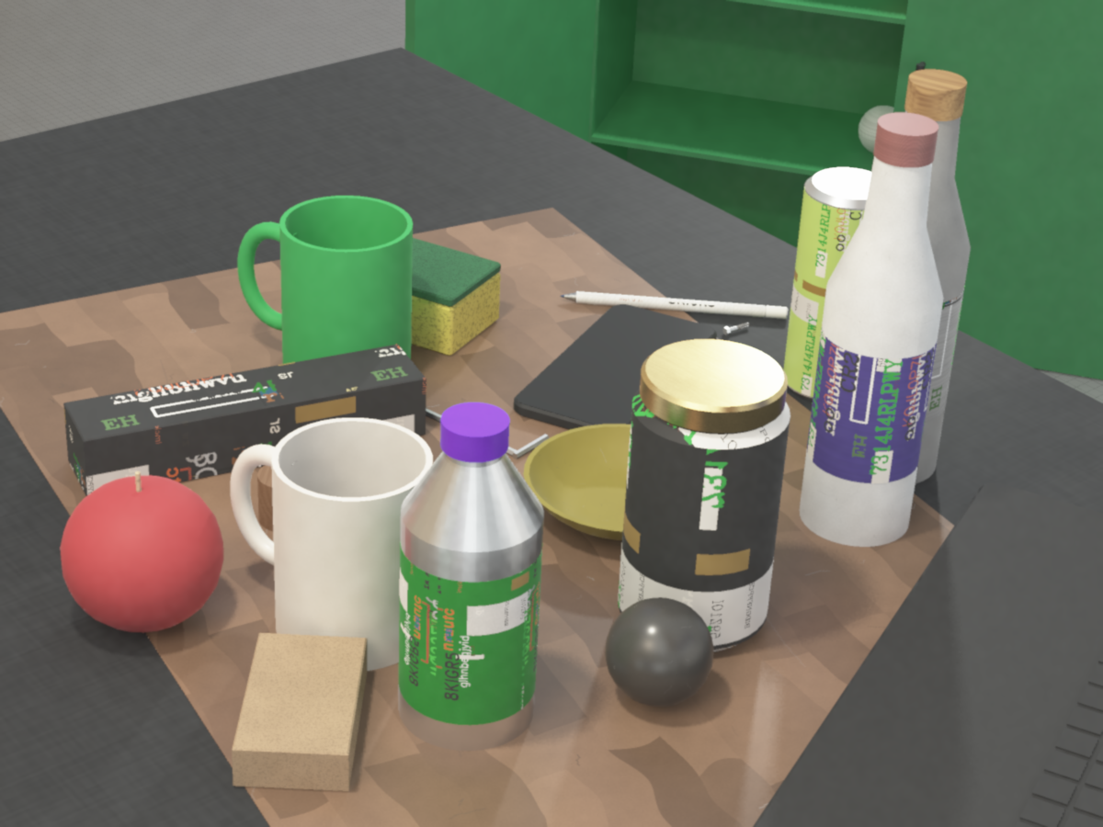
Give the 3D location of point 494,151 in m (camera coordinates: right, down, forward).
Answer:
(-0.043, -0.196, 1.586)

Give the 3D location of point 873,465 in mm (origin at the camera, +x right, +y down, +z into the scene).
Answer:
(169, 27, 1116)

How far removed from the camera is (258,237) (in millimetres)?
1257

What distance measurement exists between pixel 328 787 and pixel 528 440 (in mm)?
325

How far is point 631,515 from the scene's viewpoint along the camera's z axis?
3.394 ft

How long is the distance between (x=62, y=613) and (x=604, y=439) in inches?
12.46

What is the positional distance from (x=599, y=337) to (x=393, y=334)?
146 millimetres

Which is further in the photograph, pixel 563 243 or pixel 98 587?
pixel 563 243

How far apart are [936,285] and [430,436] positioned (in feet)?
1.01

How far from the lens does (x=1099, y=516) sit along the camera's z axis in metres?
1.16

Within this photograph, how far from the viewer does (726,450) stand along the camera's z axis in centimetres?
98.8

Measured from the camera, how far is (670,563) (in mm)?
1023

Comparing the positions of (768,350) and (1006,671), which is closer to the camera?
(1006,671)

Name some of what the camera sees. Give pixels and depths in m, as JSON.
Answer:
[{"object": "phone", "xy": [603, 368], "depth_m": 1.284}, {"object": "pen", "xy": [678, 304], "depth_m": 1.368}]

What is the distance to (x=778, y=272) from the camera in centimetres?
142.9

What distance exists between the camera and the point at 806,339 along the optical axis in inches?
49.55

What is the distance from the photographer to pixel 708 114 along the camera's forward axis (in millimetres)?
3003

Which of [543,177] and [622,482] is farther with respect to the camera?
[543,177]
